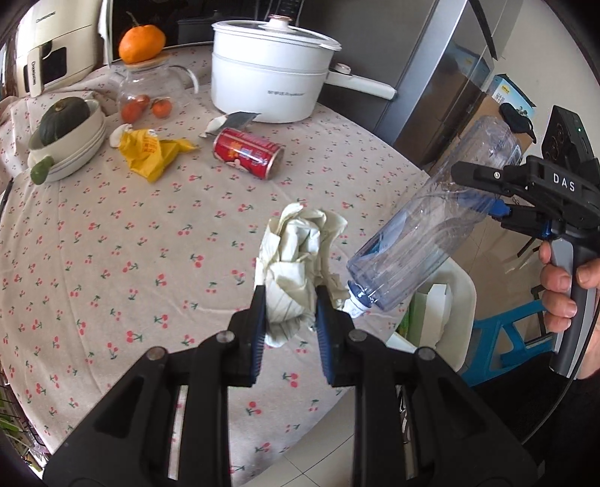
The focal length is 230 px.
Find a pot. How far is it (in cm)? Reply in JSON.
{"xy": [266, 75], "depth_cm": 29.7}
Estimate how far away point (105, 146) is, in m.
0.28
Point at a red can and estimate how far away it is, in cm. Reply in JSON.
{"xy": [248, 152], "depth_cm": 27.7}
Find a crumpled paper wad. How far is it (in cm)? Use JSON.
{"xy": [296, 259], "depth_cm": 11.2}
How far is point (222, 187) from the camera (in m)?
0.29
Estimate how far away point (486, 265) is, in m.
0.83
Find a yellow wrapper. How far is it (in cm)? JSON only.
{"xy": [150, 150], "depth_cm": 27.6}
